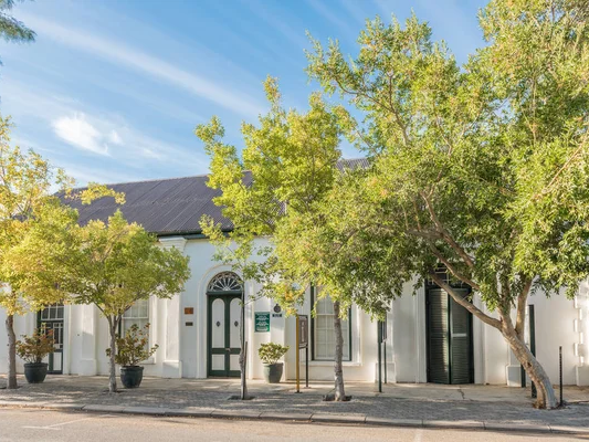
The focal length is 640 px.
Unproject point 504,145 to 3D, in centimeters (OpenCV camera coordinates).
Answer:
(356, -128, 1096)

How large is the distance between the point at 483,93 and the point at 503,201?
183 cm

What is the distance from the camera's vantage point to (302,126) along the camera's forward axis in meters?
13.5

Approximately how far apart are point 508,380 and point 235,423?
8.05 meters

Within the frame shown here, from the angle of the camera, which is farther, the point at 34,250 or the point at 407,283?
the point at 407,283

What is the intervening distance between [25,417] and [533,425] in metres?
9.50

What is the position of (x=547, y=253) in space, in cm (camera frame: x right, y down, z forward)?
(380, 49, 972)

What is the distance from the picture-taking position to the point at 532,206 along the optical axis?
30.4ft

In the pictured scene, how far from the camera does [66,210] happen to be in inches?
633

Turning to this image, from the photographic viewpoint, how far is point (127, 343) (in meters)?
17.2

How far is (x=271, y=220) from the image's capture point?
14672 millimetres

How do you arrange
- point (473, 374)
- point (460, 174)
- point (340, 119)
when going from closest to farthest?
point (460, 174) < point (340, 119) < point (473, 374)

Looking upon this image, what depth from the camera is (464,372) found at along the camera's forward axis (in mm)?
17180

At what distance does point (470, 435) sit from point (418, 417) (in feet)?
5.45

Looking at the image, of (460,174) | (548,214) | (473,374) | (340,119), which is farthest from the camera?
(473,374)

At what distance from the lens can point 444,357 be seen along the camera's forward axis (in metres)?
17.2

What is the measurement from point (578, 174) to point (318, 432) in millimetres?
5817

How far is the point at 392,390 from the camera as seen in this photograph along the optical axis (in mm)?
15790

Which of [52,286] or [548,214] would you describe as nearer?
[548,214]

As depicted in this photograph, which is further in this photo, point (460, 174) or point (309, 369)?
point (309, 369)

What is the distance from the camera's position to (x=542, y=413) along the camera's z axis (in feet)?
39.9

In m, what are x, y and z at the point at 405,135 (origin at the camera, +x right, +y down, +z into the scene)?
(2.03, -1.57, 11.84)

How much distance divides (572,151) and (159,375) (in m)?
13.8
